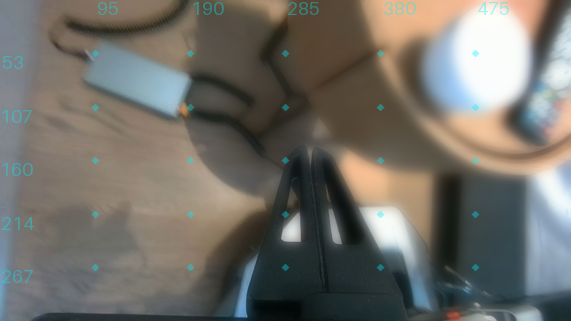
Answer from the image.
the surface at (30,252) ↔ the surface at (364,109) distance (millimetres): 853
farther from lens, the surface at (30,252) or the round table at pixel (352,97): surface at (30,252)
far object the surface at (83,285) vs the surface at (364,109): surface at (83,285)
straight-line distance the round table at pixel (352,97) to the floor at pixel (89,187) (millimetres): 719
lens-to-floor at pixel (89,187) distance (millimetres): 728
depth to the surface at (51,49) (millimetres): 703
